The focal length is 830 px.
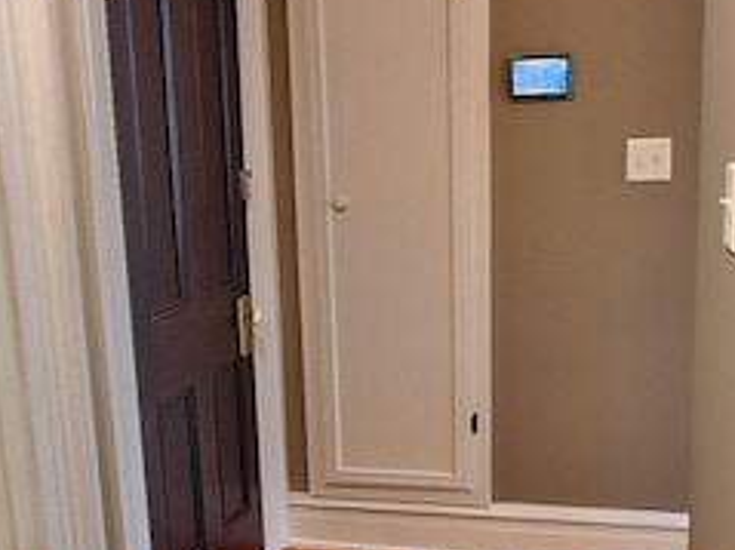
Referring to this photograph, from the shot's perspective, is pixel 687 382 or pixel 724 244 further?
pixel 687 382

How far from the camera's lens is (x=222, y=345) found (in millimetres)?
2553

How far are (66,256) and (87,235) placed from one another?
4.0 inches

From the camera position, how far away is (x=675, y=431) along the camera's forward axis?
2669 mm

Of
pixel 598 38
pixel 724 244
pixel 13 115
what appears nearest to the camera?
pixel 724 244

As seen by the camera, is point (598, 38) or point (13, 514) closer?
point (13, 514)

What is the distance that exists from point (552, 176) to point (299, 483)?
55.0 inches

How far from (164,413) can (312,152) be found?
1.03m

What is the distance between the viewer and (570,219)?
269 centimetres

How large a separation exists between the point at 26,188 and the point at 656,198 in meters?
1.84

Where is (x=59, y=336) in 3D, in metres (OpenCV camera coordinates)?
(-0.63, 0.13, 1.72)

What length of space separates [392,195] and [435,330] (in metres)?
0.47

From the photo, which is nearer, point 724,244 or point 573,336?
point 724,244

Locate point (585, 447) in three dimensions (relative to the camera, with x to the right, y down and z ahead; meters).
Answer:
(0.73, 0.58, 2.75)

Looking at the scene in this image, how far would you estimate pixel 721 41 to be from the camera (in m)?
1.48

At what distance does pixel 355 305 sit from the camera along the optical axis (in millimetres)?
2848

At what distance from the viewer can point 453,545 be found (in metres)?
2.88

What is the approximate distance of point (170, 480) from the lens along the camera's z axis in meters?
2.26

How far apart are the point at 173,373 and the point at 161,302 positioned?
0.21 m

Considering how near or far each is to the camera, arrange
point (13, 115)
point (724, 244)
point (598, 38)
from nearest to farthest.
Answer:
point (724, 244) < point (13, 115) < point (598, 38)

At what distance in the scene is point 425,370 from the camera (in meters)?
2.82

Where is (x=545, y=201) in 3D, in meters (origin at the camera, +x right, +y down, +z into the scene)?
(0.58, -0.23, 2.70)

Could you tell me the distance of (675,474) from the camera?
269 centimetres
